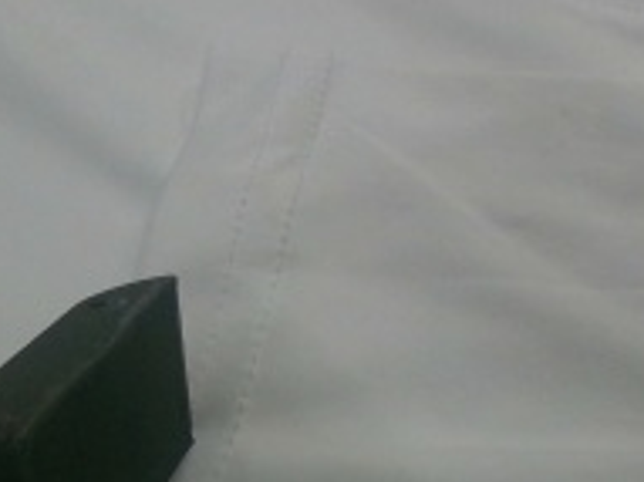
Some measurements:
**Question:** 30 cm — is point (99, 109) closer than that to the camera? Answer yes or no.
**Answer:** yes

**Question:** Can you tell how far point (308, 28) is from the camera?
**Answer:** 14.5 cm

**Question:** I want to know how far point (251, 375) is from the camera.
**Answer:** 10.9 cm

